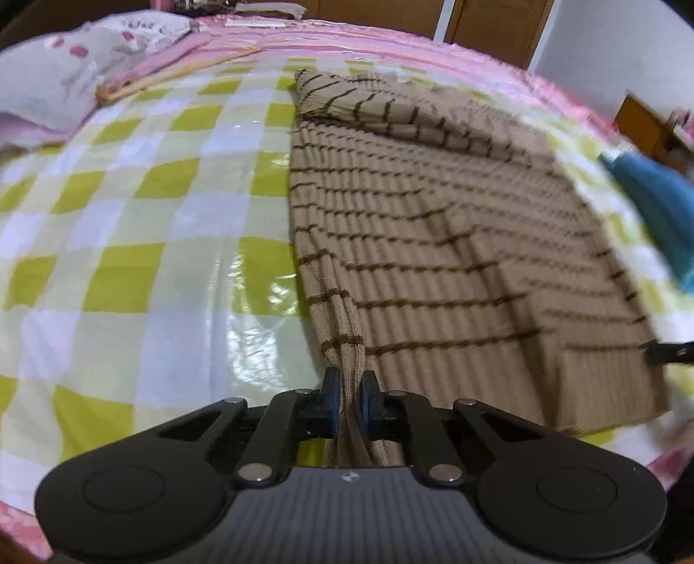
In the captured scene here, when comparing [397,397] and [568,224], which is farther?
[568,224]

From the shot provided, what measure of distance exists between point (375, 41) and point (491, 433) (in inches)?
39.47

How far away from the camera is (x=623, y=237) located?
325mm

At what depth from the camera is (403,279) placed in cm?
20.4

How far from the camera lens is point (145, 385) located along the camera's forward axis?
0.488 ft

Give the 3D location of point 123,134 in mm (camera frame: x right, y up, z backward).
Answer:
(-266, 196, -274)

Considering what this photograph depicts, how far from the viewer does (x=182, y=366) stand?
6.25 inches

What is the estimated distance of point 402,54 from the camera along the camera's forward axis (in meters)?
0.641

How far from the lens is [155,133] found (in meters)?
0.278

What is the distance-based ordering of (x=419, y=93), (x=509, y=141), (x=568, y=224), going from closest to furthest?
(x=568, y=224)
(x=509, y=141)
(x=419, y=93)

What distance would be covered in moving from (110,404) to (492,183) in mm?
361

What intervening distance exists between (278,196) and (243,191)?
0.030 metres

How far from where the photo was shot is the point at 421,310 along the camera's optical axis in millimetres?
192

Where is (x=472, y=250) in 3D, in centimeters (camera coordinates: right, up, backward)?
(8.9, 3.7, -22.2)

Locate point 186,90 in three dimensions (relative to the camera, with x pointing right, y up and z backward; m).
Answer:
(-0.237, 0.307, -0.354)

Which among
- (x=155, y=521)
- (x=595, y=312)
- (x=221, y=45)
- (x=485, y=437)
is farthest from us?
(x=221, y=45)

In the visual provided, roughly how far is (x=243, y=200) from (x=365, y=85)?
0.299 metres

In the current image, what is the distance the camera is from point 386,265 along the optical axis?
208 mm

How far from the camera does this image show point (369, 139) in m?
0.296

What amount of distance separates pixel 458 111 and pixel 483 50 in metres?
2.933

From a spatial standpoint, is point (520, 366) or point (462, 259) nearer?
point (520, 366)

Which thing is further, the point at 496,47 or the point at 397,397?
the point at 496,47

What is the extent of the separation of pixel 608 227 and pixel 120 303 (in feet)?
1.728
